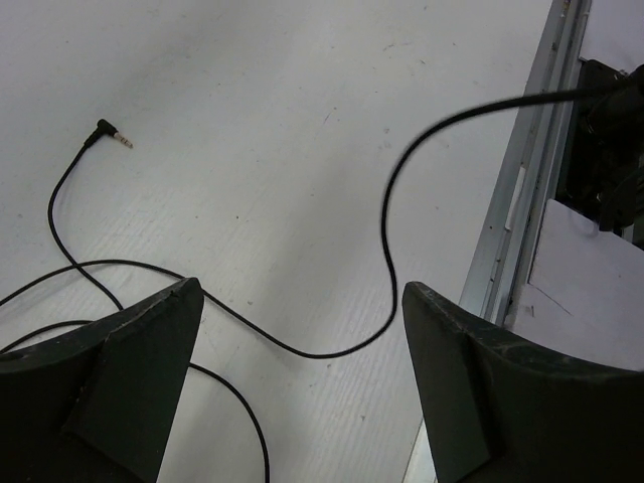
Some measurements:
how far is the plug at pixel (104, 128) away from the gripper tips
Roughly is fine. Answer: Roughly 22 centimeters.
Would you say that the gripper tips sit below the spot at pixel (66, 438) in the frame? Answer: No.
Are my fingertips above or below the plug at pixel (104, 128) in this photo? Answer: Below.
